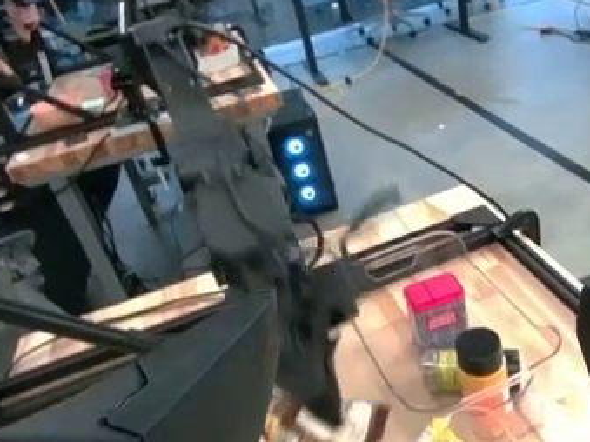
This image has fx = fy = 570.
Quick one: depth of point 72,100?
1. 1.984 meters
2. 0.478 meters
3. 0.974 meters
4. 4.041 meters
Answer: 1.
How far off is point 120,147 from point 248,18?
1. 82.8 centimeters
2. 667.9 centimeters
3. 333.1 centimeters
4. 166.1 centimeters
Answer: 3.
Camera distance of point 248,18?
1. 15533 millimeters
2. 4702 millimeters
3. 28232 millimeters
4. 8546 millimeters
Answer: 2.
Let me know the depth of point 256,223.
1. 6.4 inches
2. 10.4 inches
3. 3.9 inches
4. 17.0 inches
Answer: 4.
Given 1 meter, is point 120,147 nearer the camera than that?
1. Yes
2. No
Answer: 2.
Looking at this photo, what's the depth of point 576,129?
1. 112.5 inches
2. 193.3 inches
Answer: 1.
